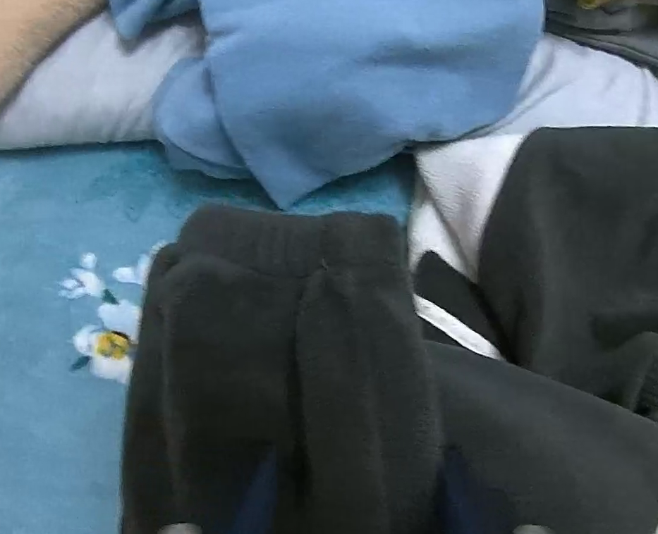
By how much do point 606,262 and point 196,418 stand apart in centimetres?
20.1

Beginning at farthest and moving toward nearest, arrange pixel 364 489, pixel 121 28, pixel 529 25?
1. pixel 121 28
2. pixel 529 25
3. pixel 364 489

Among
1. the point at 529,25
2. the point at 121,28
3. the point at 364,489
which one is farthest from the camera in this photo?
the point at 121,28

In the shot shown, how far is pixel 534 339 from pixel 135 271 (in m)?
0.221

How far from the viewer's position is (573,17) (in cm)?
20.9

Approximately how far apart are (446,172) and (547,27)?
131 mm

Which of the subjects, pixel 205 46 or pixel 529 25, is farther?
pixel 205 46

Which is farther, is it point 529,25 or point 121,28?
point 121,28

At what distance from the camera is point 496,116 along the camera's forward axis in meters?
0.199

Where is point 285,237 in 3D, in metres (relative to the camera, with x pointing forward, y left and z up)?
(0.125, 0.013, 0.009)

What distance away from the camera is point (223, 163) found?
0.212 meters

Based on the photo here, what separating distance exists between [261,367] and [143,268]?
6.38 inches

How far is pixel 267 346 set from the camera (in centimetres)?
11.3

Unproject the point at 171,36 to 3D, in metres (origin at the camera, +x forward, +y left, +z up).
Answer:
(0.226, 0.096, 0.144)

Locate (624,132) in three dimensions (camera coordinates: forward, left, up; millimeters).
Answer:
(193, -161, 82)

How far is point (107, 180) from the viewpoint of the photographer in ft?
0.845

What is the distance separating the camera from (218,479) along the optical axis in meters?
0.102

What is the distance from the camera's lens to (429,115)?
188 millimetres

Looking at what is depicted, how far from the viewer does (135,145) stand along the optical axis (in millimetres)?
263

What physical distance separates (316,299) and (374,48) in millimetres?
120

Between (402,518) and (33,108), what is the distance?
1.035 ft

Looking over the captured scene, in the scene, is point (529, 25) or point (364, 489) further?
point (529, 25)

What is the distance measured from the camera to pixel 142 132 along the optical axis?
0.243m
